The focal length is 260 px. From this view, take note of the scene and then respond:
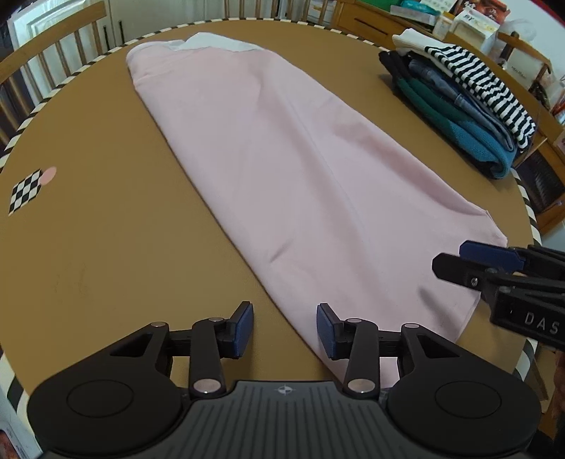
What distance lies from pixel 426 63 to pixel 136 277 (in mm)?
481

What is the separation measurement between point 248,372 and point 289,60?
0.474m

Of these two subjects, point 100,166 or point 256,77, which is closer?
point 100,166

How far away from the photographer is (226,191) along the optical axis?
22.8 cm

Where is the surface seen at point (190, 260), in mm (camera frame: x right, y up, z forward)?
(-71, -10, 196)

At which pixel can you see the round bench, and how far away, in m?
(88,247), 0.186 m

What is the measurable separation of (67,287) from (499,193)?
22.15 inches

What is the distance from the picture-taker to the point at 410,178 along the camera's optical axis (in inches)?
10.55

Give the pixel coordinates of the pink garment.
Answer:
(299, 170)

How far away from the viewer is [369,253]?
0.714 feet

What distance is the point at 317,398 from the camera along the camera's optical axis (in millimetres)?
55

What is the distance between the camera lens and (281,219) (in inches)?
8.67

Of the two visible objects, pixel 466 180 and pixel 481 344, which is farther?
pixel 466 180

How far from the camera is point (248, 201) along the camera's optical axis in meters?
0.225

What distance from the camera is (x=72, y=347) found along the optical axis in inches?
5.81

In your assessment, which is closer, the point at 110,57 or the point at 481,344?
the point at 481,344

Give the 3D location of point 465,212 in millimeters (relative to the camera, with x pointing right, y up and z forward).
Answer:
(216, 40, 257)

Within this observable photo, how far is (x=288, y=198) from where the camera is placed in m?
0.231

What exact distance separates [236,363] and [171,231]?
0.116 m
